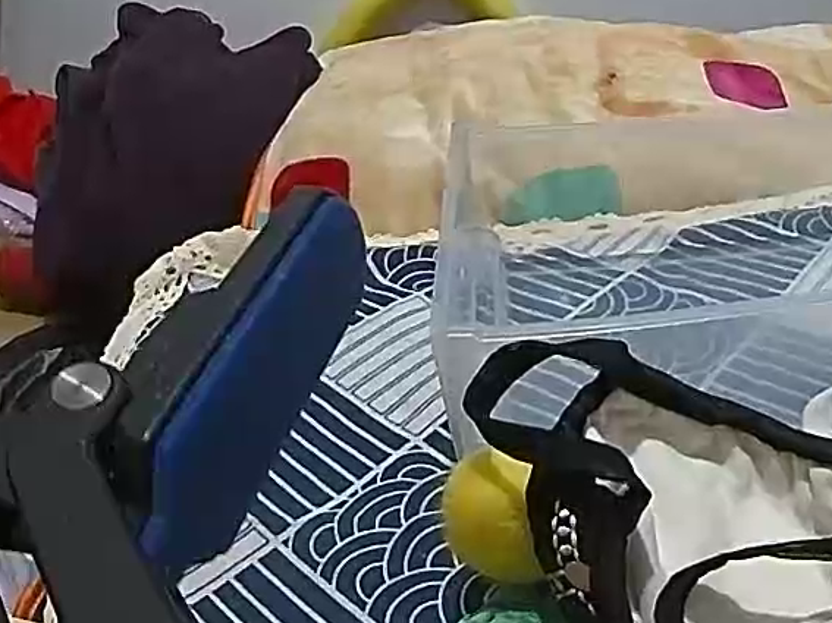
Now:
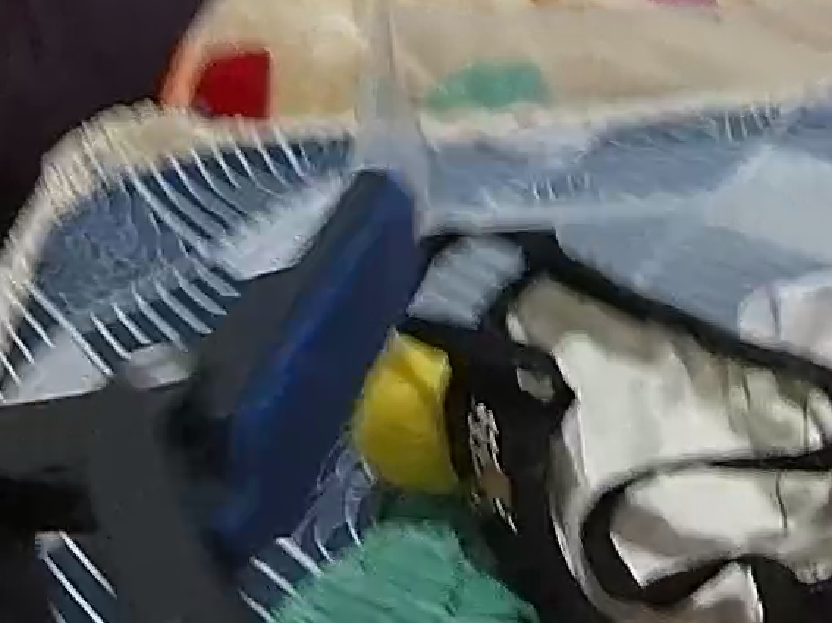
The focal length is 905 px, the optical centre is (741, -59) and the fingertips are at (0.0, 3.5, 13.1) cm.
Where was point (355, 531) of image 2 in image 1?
[445, 617]
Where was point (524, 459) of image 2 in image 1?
[602, 551]
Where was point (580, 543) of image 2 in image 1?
out of view
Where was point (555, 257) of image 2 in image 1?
[627, 363]
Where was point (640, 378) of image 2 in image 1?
[710, 475]
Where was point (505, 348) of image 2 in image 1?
[582, 449]
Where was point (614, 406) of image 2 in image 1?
[686, 501]
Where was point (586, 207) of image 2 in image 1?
[658, 311]
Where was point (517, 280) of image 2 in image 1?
[591, 387]
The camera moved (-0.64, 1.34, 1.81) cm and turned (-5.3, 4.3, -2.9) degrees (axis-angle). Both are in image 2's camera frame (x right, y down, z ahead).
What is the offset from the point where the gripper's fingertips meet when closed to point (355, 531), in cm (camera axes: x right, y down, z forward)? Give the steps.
Same point in image 1: (445, 617)
Lens distortion: too large to triangulate
Estimated depth ≈ 20.1 cm
Right of the camera ≈ -11.1 cm
Down from the camera ≈ 16.9 cm
Offset = (right, down, depth) − fingertips = (-11.1, 16.9, 20.1) − (0.0, 3.5, 13.1) = (-11.1, 13.4, 7.0) cm
Between the fingers? no
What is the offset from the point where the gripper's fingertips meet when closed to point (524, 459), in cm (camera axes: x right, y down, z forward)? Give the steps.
Same point in image 1: (602, 551)
Lens distortion: too large to triangulate
Estimated depth ≈ 17.7 cm
Right of the camera ≈ -4.9 cm
Down from the camera ≈ 11.8 cm
Offset = (right, down, depth) − fingertips = (-4.9, 11.8, 17.7) − (0.0, 3.5, 13.1) = (-4.9, 8.3, 4.6) cm
Between the fingers? no
